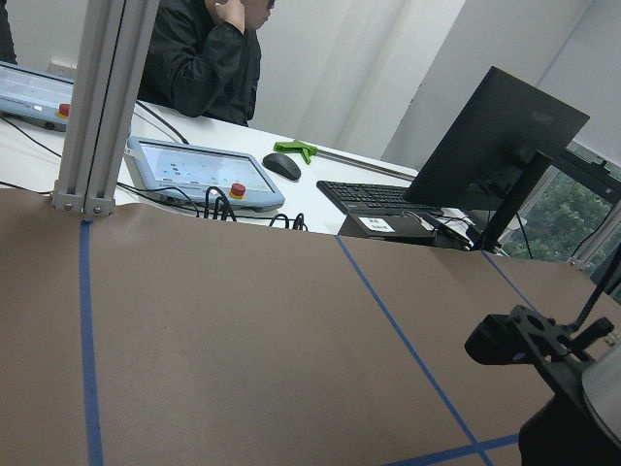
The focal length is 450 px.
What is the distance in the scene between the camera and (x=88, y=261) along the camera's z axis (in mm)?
500

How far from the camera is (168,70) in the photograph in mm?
1193

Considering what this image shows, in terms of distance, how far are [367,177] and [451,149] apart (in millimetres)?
521

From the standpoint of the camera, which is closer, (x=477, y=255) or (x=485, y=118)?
(x=485, y=118)

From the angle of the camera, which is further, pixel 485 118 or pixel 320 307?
pixel 485 118

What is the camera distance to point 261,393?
0.452 meters

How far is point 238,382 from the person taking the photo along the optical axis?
17.76 inches

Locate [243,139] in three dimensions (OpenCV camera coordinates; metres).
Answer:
(-0.191, -0.270, 1.273)

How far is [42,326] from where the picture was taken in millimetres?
412

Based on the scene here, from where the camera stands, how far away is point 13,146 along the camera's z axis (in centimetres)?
80.5

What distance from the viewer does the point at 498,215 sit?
111.9 centimetres

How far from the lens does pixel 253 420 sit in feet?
1.385

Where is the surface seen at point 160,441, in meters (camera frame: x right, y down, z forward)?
(-0.124, 0.170, 0.371)

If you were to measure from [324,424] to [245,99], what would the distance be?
125.6cm

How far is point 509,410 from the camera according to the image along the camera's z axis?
0.593m

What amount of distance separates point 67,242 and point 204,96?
0.802m

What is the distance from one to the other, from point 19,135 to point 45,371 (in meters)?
0.637

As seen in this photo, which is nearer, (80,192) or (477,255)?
(80,192)

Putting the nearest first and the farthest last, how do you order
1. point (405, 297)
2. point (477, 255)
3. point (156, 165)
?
point (405, 297) → point (156, 165) → point (477, 255)

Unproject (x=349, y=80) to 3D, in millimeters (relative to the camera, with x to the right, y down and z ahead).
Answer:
(210, -830, 2415)

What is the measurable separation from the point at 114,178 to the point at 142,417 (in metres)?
0.294

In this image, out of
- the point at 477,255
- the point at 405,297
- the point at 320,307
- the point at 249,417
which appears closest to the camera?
the point at 249,417

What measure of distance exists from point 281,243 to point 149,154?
1.311ft
